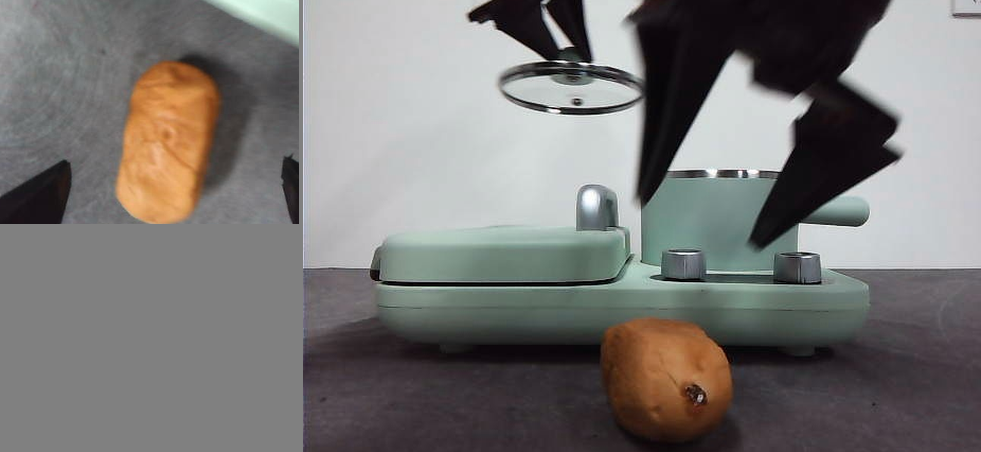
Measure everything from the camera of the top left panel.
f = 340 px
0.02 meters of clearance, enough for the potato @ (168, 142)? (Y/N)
N
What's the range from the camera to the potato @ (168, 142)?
18.0 centimeters
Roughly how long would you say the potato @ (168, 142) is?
9.0 centimeters
